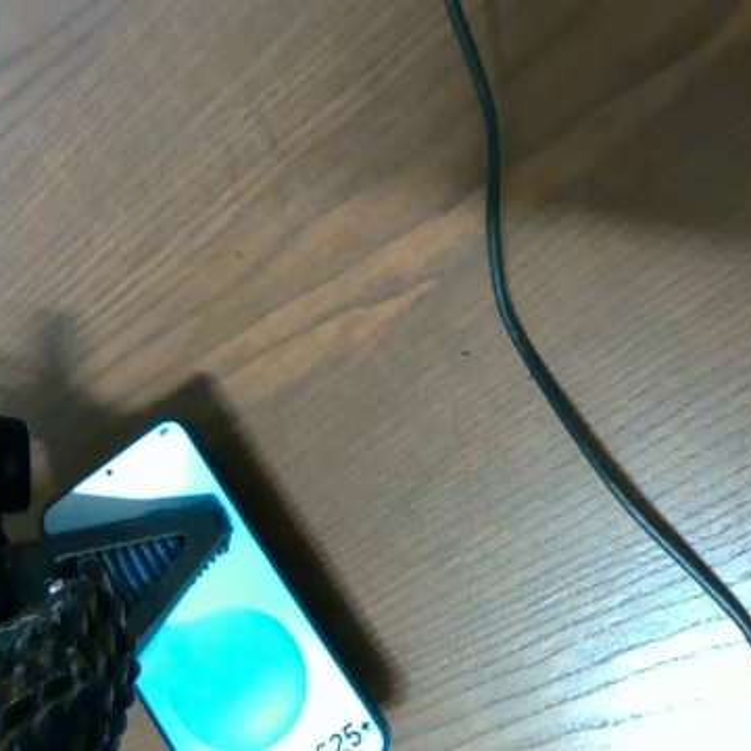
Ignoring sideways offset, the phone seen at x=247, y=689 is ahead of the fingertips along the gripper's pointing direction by 4.9 inches.
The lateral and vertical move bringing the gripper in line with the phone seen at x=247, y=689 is 3.1 inches left and 6.4 inches down.
